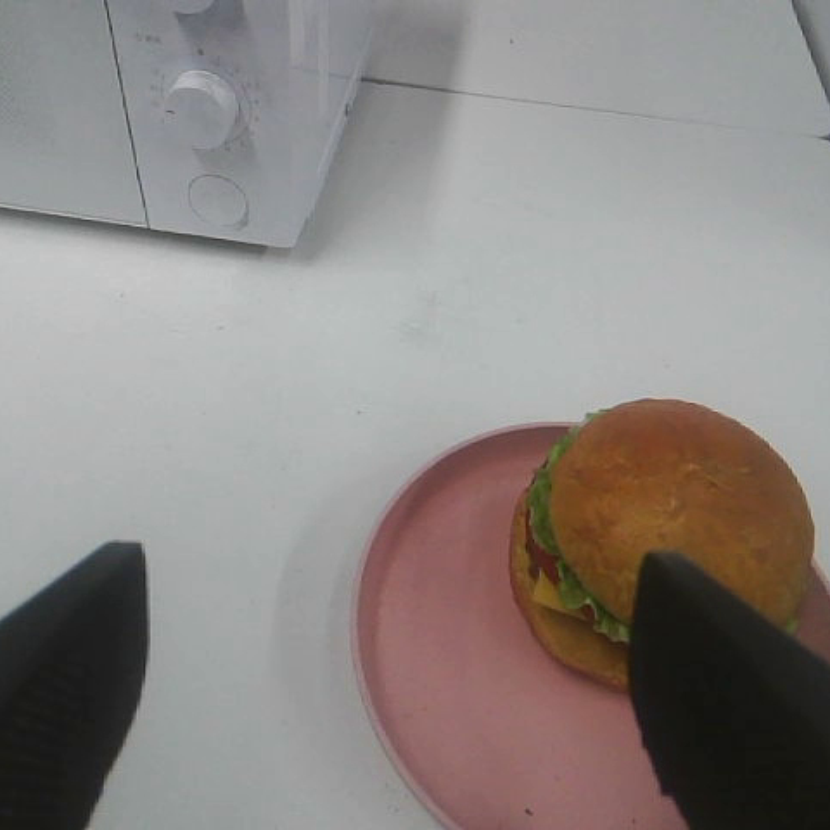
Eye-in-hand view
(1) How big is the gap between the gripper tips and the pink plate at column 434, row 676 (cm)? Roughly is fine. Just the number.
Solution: 25
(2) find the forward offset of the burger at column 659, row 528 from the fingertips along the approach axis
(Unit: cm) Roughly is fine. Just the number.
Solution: 15
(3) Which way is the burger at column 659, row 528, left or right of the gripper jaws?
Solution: right
